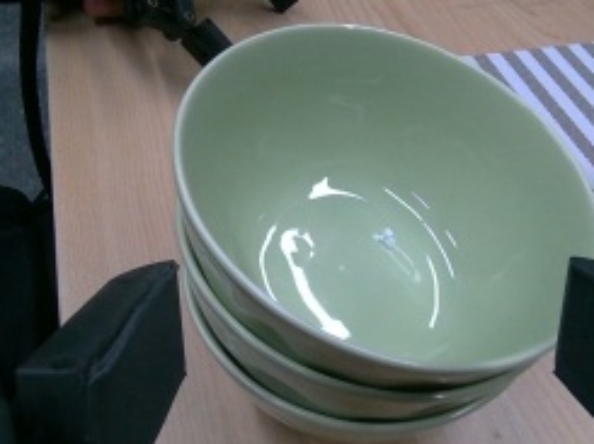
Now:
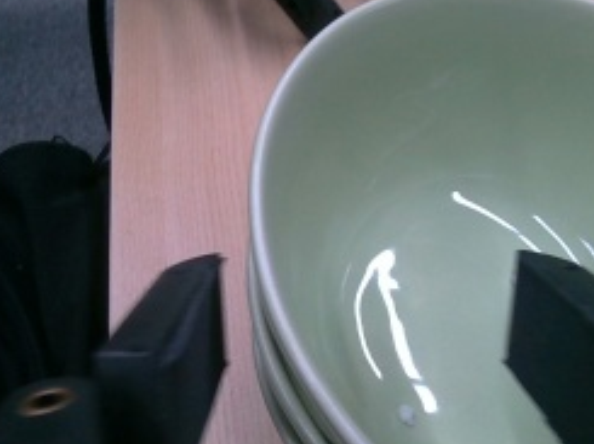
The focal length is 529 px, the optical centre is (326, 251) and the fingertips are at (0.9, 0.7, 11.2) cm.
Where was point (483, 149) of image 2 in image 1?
[353, 144]
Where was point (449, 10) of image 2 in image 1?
[312, 43]
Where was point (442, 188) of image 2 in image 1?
[321, 175]
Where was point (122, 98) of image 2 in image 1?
[59, 138]
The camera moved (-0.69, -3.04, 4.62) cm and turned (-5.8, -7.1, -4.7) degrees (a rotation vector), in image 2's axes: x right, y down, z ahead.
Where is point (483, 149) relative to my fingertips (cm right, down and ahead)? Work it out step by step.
Match in image 1: (353, 144)
Lens distortion: small
Corrected for the turn = (353, 144) rotated by (5.8, 7.1, 4.7) degrees = (432, 90)
Parallax in y = 90 − 149 = -59 px
Pixels from centre = 90 − 251 = -161 px
Depth = (focal length × move down − pixels from centre × move ahead) ÷ parallax = (529 × (-3.04) − (-161) × 4.62) ÷ (-59) = (-1608.16 − (-743.82)) ÷ (-59) = -864.34 ÷ (-59) = 14.6 cm
Right of the camera = (x − centre x) × depth ÷ focal length = (483 − 326) × 14.6 ÷ 529 = 4.3 cm
Down from the camera = (y − centre y) × depth ÷ focal length = (149 − 251) × 14.6 ÷ 529 = -2.8 cm
Offset = (right, down, depth) − fingertips = (4.3, -2.8, 14.6) − (0.9, 0.7, 11.2) = (3.4, -3.5, 3.4) cm
Is that point where the fingertips would close? no
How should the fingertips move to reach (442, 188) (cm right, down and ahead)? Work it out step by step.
Match in image 1: (321, 175)
Lens distortion: small
Corrected for the turn = (321, 175) rotated by (5.8, 7.1, 4.7) degrees = (396, 121)
Parallax in y = 121 − 188 = -67 px
Pixels from centre = 121 − 251 = -130 px
Depth = (focal length × move down − pixels from centre × move ahead) ÷ parallax = (529 × (-3.04) − (-130) × 4.62) ÷ (-67) = (-1608.16 − (-600.6)) ÷ (-67) = -1007.56 ÷ (-67) = 15.0 cm
Right of the camera = (x − centre x) × depth ÷ focal length = (442 − 326) × 15.0 ÷ 529 = 3.3 cm
Down from the camera = (y − centre y) × depth ÷ focal length = (188 − 251) × 15.0 ÷ 529 = -1.8 cm
Offset = (right, down, depth) − fingertips = (3.3, -1.8, 15.0) − (0.9, 0.7, 11.2) = (2.4, -2.5, 3.8) cm
Is that point where the fingertips would close? no
